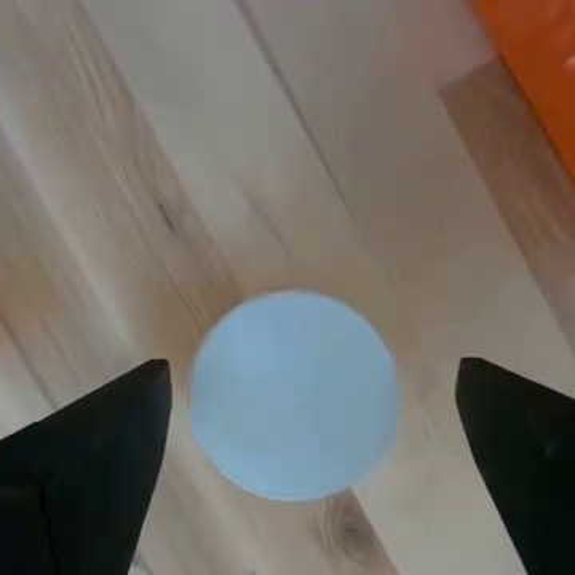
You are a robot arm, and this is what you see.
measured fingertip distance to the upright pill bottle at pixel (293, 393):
0.6 centimeters
